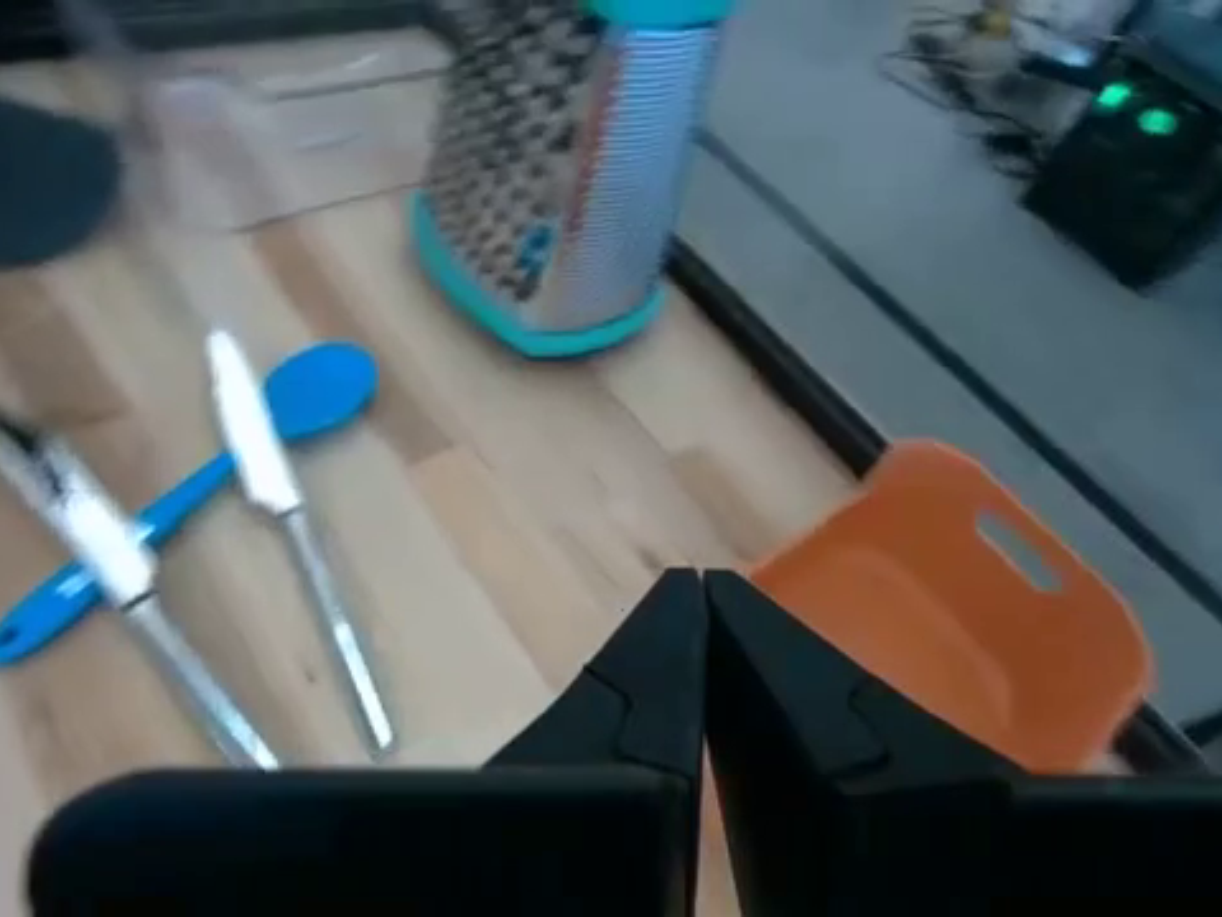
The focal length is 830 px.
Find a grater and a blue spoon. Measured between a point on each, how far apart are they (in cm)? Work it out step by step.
Grater: pixel (548, 202), depth ~ 39.8 cm
Blue spoon: pixel (322, 383), depth ~ 40.6 cm
Difference in the image plane ~ 14.1 cm
Depth difference = 40.6 - 39.8 = 0.8 cm
Total distance = sqrt(difference in the image plane**2 + depth difference**2) = sqrt(14.1**2 + 0.8**2) = 14.1 cm
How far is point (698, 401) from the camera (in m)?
0.485
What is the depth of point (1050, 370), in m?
2.192
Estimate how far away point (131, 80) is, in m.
0.525
